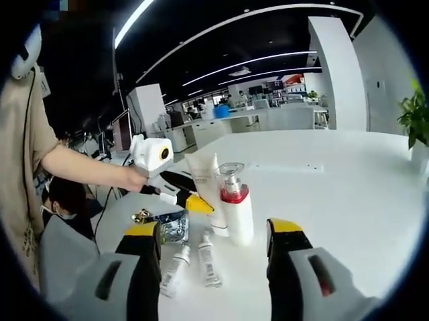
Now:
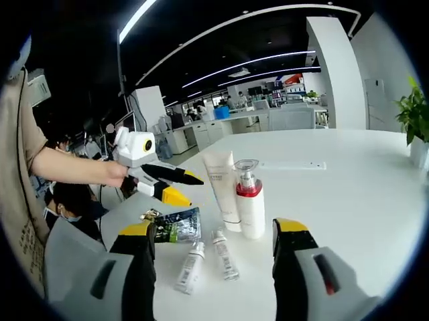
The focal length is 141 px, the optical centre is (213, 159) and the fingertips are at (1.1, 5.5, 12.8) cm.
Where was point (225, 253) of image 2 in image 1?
[209, 259]
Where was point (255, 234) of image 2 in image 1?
[241, 240]
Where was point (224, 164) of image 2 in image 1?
[208, 167]
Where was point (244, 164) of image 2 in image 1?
[229, 168]
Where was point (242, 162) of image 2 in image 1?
[226, 166]
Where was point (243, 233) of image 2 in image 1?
[231, 239]
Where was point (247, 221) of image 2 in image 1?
[233, 227]
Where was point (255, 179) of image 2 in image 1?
[240, 184]
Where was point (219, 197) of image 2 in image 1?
[205, 201]
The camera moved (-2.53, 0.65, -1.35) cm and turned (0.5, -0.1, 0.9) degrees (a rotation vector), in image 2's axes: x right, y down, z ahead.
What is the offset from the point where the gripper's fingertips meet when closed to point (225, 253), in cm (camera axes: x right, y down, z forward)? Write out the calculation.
Same point in image 1: (209, 259)
Lens distortion: too large to triangulate
Depth ~ 20.7 cm
Right of the camera ~ 2.1 cm
Down from the camera ~ 16.5 cm
From the fingertips = (right, down, depth) - fingertips = (2.1, 16.5, 20.7) - (1.1, 5.5, 12.8) = (1.0, 11.0, 7.9) cm
If I closed now, would that point be between the fingertips? no
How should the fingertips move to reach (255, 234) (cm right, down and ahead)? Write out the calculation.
Same point in image 1: (241, 240)
Lens distortion: too large to triangulate
Depth ~ 24.0 cm
Right of the camera ~ 8.1 cm
Down from the camera ~ 14.7 cm
From the fingertips = (right, down, depth) - fingertips = (8.1, 14.7, 24.0) - (1.1, 5.5, 12.8) = (7.0, 9.2, 11.2) cm
If I closed now, would that point be between the fingertips? no
